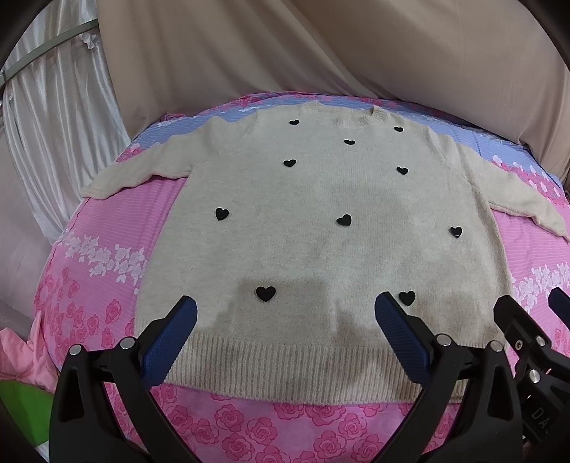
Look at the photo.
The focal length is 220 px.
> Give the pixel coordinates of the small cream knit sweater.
column 321, row 242
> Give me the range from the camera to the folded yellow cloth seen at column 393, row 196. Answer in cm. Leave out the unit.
not found
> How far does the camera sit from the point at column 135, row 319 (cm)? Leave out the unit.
20.2
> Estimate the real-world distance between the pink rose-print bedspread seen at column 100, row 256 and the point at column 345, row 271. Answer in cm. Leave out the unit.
38.7
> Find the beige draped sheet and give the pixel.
column 321, row 53
